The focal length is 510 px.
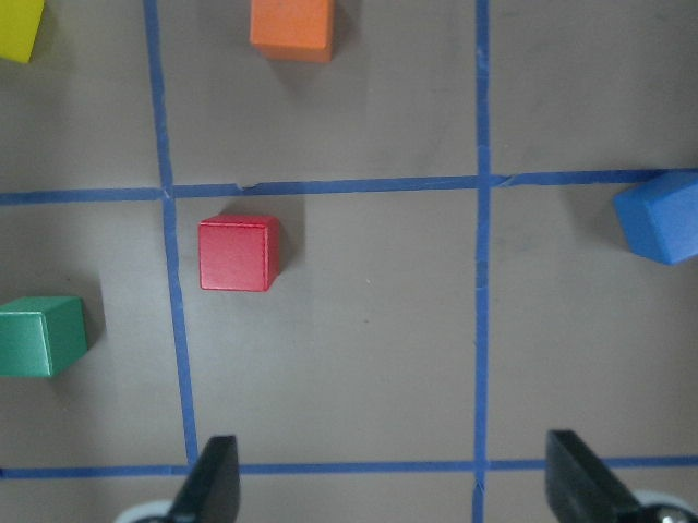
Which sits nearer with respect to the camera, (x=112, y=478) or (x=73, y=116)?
(x=73, y=116)

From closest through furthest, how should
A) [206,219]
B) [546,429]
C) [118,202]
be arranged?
[206,219], [118,202], [546,429]

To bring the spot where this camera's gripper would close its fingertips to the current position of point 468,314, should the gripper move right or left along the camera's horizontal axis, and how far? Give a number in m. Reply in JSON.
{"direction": "right", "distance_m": 0.081}

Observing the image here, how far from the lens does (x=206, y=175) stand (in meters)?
0.388

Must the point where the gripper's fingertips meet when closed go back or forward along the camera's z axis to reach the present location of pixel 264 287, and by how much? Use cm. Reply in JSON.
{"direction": "forward", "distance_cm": 19.0}

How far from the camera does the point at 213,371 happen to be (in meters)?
0.418

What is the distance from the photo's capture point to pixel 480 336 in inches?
16.03

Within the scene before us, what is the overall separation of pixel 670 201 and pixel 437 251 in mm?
159

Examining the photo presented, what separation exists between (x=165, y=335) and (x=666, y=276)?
1.316 feet

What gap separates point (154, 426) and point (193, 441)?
0.116 feet

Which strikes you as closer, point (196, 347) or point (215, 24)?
point (215, 24)

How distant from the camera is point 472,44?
36.6cm

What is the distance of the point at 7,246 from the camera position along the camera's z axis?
40.2cm

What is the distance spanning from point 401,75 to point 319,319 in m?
0.197

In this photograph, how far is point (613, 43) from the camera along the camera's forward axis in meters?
0.364

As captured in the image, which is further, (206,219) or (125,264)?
(125,264)

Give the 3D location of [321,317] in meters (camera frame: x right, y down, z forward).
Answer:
(-0.024, 0.045, 0.407)

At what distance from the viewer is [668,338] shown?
0.404 meters

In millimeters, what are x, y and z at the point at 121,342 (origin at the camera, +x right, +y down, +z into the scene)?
(-188, 66, 415)

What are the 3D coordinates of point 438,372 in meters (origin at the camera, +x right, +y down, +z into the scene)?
(0.071, 0.090, 0.413)

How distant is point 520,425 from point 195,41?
1.292 feet

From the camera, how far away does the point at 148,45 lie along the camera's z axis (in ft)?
1.217

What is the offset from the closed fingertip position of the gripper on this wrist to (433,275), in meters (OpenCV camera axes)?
(0.053, -0.047, 0.238)

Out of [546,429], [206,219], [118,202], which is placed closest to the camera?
[206,219]

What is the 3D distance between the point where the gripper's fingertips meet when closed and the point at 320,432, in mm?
281

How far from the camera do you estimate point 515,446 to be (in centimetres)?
42.4

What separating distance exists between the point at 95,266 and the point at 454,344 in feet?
0.963
